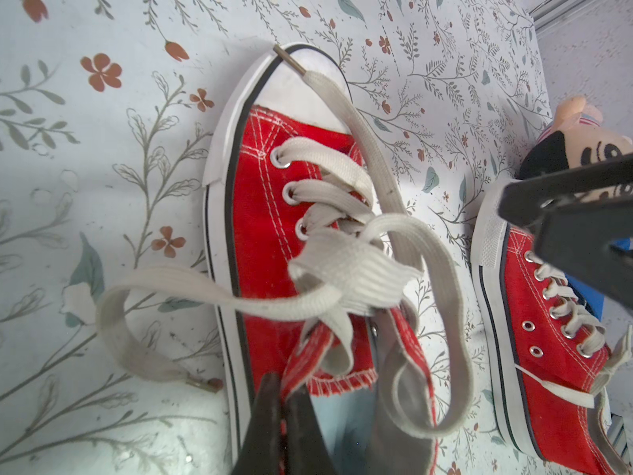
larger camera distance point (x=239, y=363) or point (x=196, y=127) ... point (x=196, y=127)
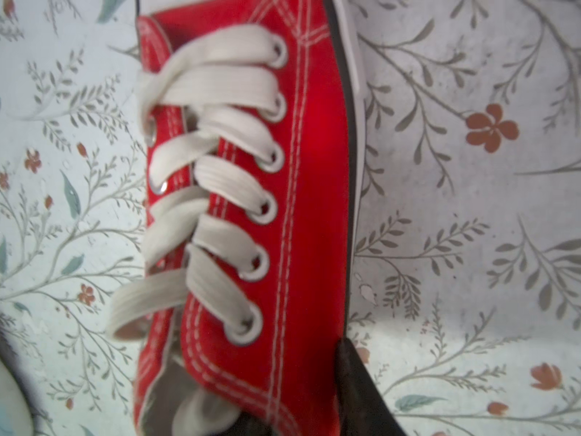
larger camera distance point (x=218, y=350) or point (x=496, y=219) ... point (x=496, y=219)
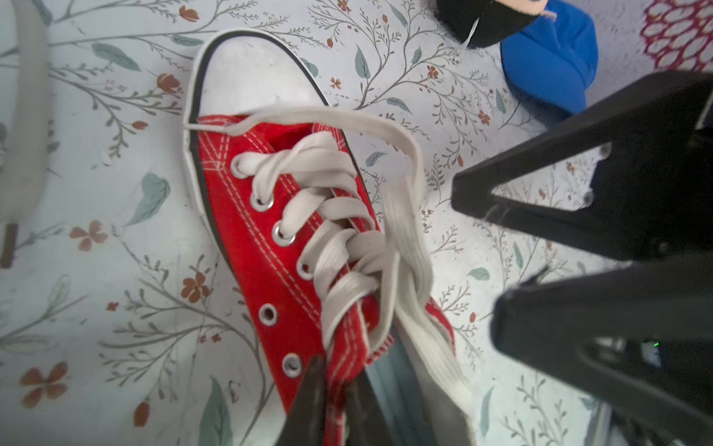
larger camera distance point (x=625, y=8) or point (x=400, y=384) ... point (x=625, y=8)
